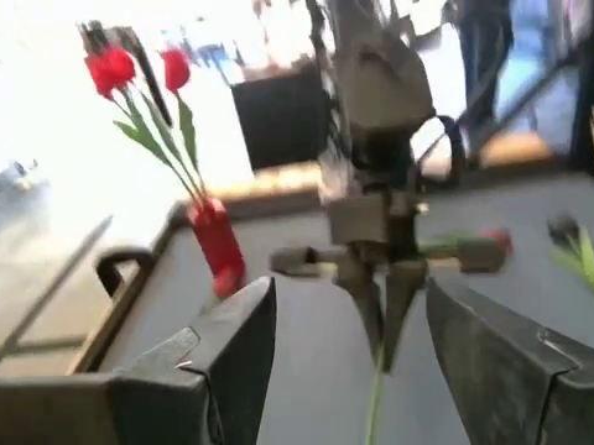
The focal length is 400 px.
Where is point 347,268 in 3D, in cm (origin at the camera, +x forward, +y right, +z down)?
(31.0, 3.9, 3.6)

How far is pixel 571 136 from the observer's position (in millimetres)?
645

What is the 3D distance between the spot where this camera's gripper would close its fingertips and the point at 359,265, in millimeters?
201

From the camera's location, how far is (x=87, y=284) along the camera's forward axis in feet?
7.352

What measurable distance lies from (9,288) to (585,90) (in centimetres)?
284.9

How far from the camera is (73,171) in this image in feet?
12.970

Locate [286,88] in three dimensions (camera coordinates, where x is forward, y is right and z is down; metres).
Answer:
(1.826, -0.046, -0.609)

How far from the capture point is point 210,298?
1.939ft

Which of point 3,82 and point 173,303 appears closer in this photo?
point 173,303

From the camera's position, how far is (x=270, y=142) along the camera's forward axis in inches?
78.61

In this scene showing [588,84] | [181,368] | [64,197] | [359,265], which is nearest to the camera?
[181,368]

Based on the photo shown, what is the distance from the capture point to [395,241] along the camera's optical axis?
274 millimetres

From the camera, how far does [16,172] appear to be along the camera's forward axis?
385.4 cm

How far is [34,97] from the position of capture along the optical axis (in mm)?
3846

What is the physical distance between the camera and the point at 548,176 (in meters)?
0.674

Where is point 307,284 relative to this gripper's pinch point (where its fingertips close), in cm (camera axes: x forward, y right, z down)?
(46.4, 0.1, 6.9)

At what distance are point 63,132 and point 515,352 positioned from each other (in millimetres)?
4767

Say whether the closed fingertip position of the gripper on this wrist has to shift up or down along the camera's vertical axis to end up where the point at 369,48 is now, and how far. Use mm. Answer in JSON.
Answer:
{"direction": "up", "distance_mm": 139}

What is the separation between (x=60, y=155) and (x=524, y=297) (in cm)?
460.1

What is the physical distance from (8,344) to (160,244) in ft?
5.772

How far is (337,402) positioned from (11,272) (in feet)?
9.210

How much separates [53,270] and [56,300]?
1.197ft

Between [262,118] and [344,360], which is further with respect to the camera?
[262,118]

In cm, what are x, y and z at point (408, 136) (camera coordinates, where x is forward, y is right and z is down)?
(27.2, 7.7, -5.9)

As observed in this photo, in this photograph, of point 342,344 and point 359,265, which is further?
point 342,344

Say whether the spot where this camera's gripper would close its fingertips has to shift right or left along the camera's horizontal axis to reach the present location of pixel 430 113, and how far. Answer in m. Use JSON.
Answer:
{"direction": "right", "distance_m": 0.072}

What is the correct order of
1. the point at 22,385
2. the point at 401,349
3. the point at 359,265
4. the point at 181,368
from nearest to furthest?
the point at 22,385 → the point at 181,368 → the point at 359,265 → the point at 401,349
